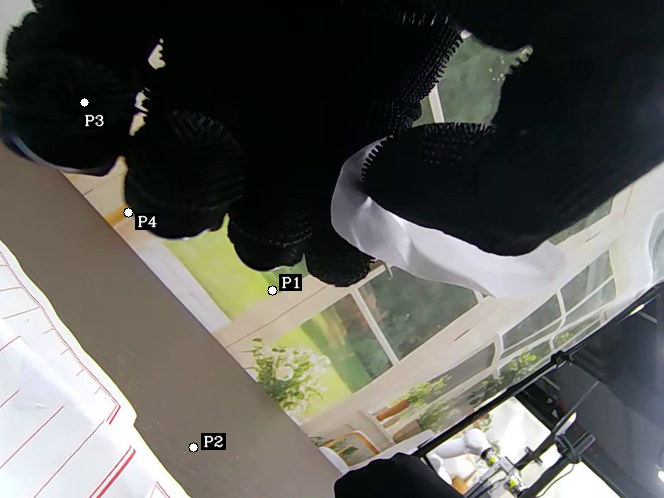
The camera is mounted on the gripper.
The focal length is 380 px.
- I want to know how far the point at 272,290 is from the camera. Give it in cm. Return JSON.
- {"result_cm": 55.0}
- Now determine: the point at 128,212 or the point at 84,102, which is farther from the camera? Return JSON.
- {"result": "point at 128,212"}
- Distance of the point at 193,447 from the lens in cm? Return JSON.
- {"result_cm": 32.4}
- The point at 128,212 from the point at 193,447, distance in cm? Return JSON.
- {"result_cm": 27.0}
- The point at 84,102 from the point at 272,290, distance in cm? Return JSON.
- {"result_cm": 49.3}
